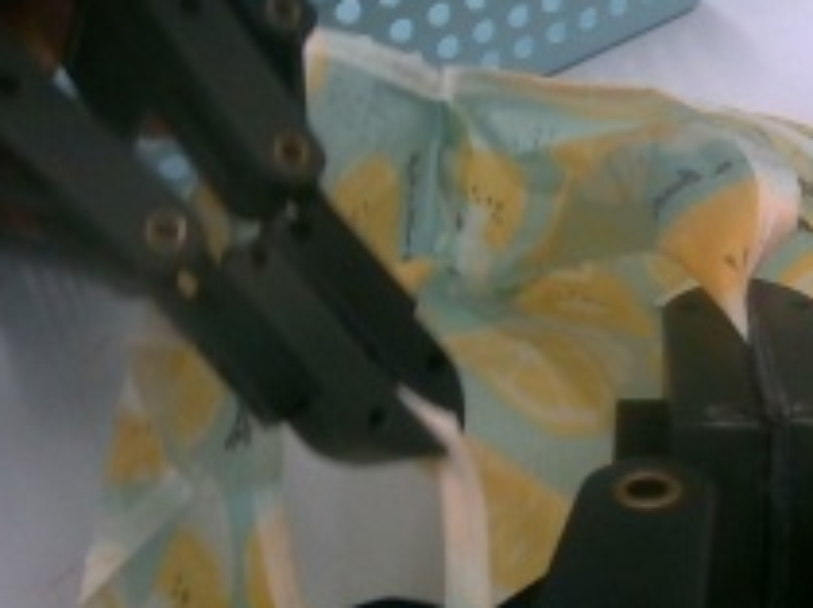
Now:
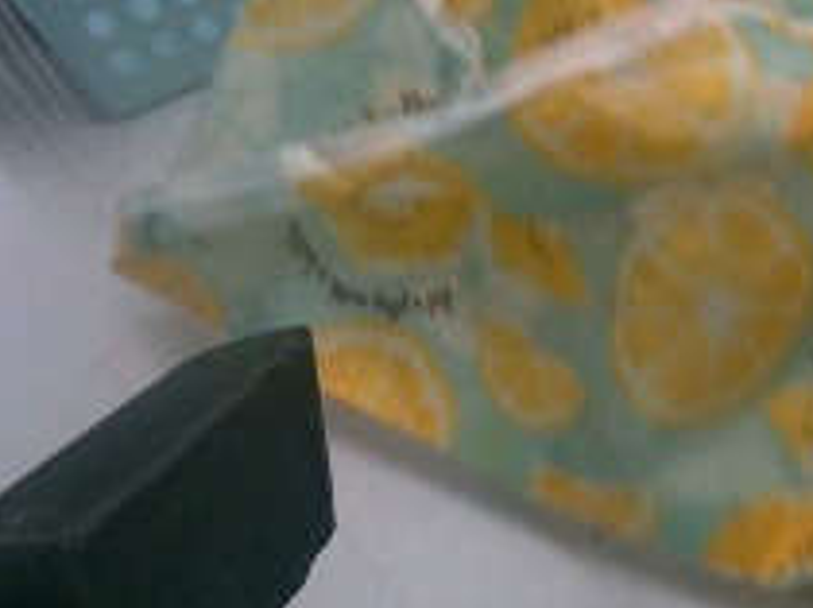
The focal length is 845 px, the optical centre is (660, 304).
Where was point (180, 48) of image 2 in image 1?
hidden
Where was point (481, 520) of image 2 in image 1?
out of view
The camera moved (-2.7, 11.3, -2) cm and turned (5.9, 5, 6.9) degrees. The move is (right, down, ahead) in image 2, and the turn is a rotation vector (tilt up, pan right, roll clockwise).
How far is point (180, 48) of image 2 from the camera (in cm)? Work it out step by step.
Match in image 1: hidden, so can't triangulate
Depth ≈ 30.3 cm
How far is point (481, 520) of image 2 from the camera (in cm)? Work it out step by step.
Match in image 1: out of view, so can't triangulate
Depth ≈ 20.9 cm
